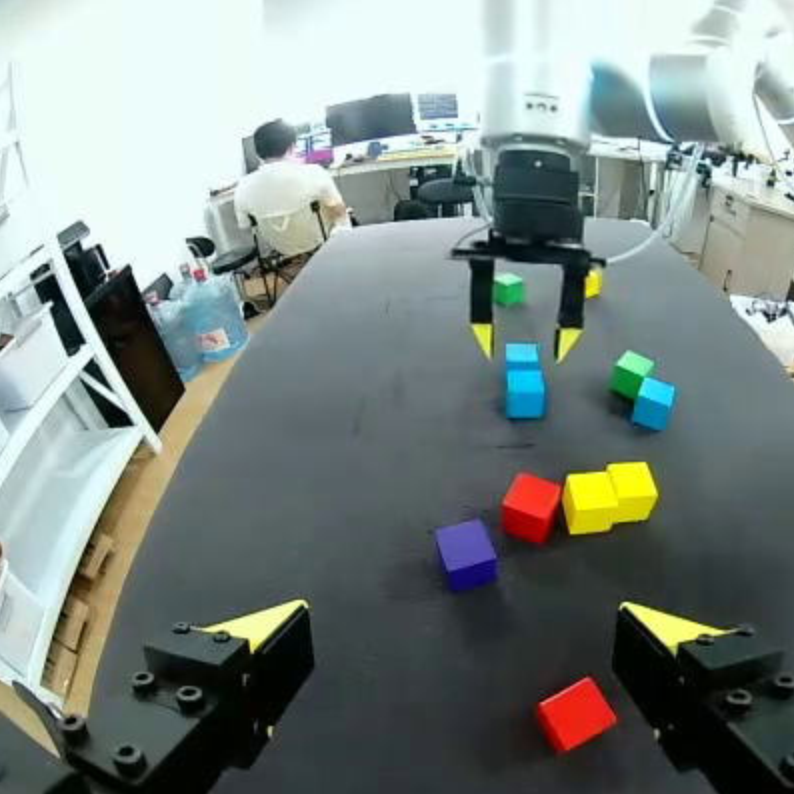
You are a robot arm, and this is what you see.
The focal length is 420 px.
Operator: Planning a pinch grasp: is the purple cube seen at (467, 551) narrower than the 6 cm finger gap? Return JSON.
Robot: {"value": true}
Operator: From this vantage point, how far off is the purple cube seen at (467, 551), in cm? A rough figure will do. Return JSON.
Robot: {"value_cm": 25}
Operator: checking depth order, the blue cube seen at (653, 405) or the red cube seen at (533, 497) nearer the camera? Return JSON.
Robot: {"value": "red cube"}
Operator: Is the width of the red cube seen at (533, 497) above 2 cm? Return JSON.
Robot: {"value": true}
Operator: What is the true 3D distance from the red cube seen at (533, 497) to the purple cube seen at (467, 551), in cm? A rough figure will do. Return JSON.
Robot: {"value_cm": 6}
